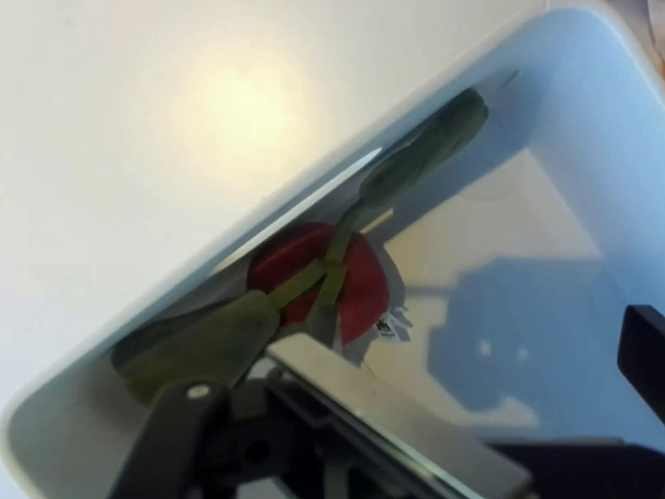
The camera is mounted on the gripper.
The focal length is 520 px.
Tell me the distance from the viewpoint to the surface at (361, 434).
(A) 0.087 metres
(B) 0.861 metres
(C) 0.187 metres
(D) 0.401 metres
A

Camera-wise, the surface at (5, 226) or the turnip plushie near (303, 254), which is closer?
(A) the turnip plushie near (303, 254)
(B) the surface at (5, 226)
A

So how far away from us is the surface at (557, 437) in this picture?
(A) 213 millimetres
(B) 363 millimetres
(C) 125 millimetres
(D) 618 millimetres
B

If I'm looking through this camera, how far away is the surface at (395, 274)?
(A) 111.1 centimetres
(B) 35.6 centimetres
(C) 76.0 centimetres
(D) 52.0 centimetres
B

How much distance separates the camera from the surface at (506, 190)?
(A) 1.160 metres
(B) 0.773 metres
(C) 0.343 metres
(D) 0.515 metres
C

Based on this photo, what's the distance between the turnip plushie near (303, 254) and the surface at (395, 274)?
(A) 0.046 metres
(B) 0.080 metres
B

